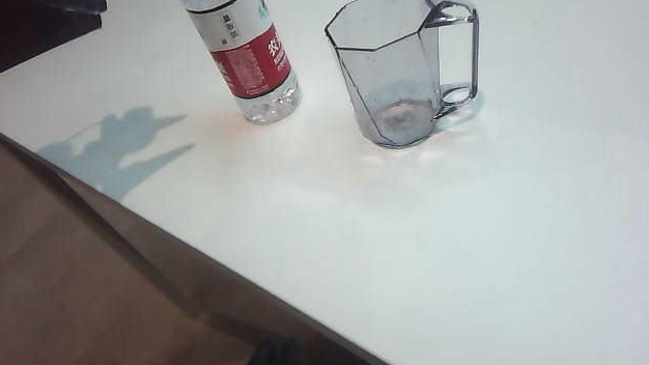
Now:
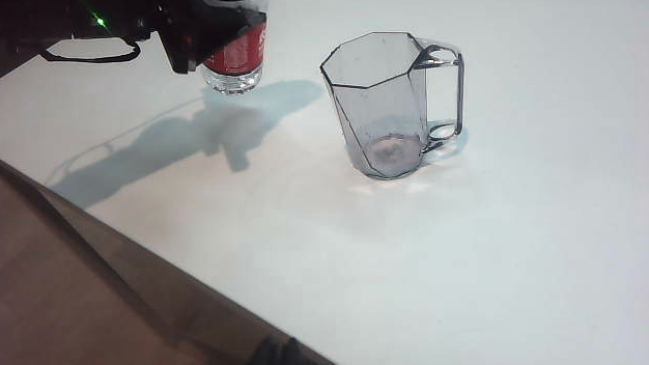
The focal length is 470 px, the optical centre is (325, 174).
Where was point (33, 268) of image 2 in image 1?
[53, 244]
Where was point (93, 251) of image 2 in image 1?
[108, 227]
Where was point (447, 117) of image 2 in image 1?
[461, 80]
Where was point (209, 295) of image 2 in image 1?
[219, 270]
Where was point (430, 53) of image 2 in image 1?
[442, 10]
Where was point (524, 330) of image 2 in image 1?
[544, 302]
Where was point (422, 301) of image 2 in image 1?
[437, 273]
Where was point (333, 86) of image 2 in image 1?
[339, 50]
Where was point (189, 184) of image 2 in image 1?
[195, 158]
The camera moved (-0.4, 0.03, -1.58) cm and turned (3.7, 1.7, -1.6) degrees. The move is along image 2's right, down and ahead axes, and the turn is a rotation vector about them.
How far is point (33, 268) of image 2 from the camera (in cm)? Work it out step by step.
Same point in image 1: (53, 244)
Lens distortion: small
With the camera's turn undone = (53, 244) rotated by (-3.7, -1.7, 1.6) degrees = (28, 269)
Disparity in x = 28 − 33 = -5 px, too small to triangulate
Estimated depth ≈ 161.3 cm
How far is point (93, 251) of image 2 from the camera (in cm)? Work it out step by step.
Same point in image 1: (108, 227)
Lens distortion: small
With the camera's turn undone = (108, 227) rotated by (-3.7, -1.7, 1.6) degrees = (87, 253)
Disparity in x = 87 − 93 = -6 px, too small to triangulate
Estimated depth ≈ 100.3 cm
